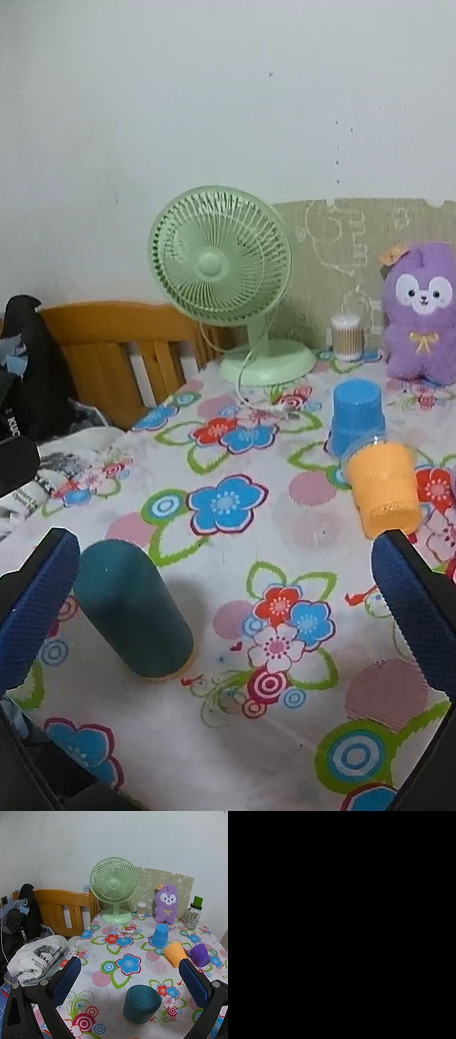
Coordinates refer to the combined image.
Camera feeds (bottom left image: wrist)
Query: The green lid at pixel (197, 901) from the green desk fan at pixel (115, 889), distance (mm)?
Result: 437 millimeters.
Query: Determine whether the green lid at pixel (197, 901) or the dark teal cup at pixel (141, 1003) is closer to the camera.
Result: The dark teal cup.
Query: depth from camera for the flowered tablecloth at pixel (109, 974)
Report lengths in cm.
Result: 33.0 centimeters.
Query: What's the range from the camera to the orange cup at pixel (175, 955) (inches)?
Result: 14.1 inches.
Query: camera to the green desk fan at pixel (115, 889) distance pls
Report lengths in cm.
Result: 48.6 centimeters.
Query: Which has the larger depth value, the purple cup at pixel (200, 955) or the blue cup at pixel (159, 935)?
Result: The blue cup.
